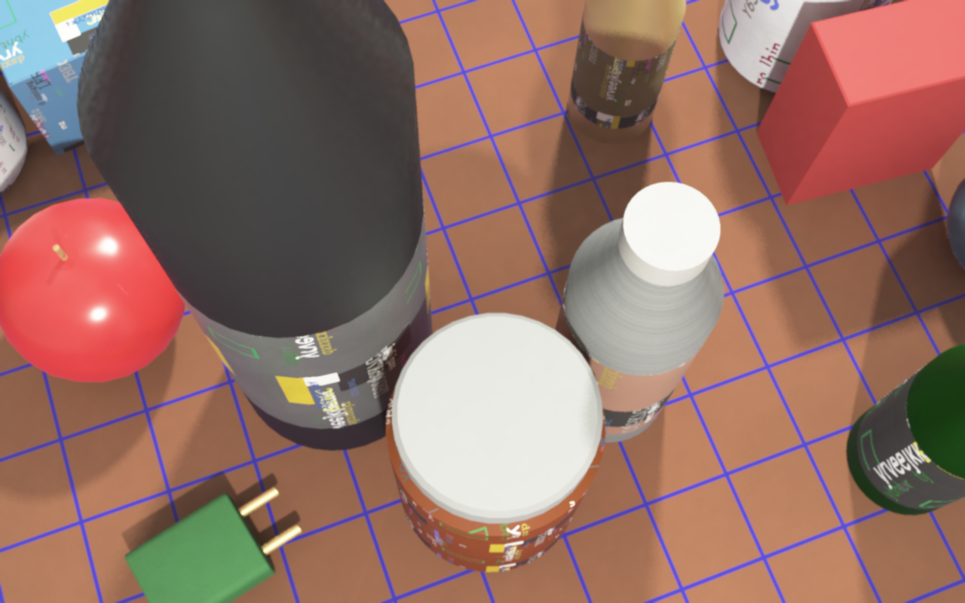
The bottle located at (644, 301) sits 370 mm from the camera.
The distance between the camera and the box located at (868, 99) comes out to 458 mm.
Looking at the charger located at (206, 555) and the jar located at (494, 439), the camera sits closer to the jar.
